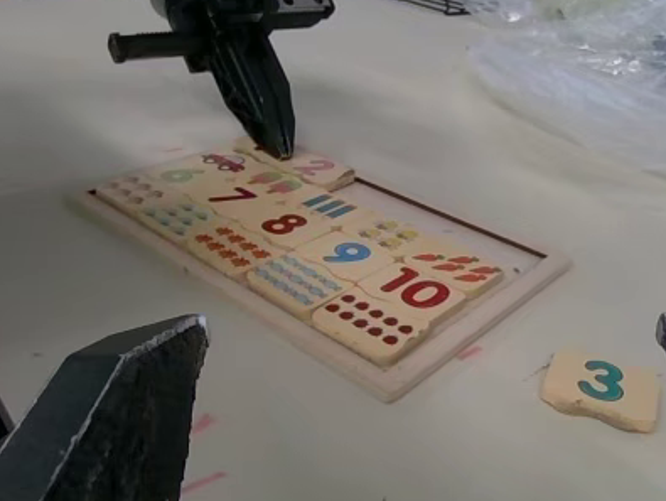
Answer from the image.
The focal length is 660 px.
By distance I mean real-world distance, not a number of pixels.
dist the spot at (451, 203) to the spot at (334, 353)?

~14.1 cm

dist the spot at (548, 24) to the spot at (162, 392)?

~68.0 cm

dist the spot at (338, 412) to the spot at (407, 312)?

~5.5 cm

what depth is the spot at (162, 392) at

~8.5 cm

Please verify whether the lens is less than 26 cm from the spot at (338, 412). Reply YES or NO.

YES

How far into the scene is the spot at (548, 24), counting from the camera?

~67.0 cm

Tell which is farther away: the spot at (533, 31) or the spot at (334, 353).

The spot at (533, 31)

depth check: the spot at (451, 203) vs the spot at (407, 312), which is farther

The spot at (451, 203)

